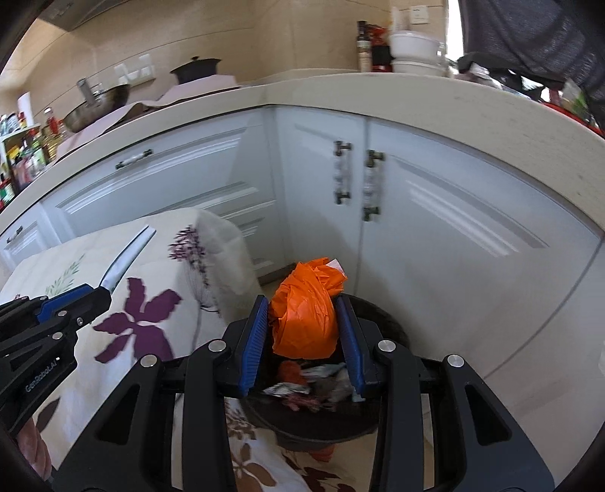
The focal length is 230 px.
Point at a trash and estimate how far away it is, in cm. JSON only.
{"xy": [301, 310], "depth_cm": 10.3}
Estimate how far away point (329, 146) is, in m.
0.423
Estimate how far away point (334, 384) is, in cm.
38.9
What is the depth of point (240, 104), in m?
0.535
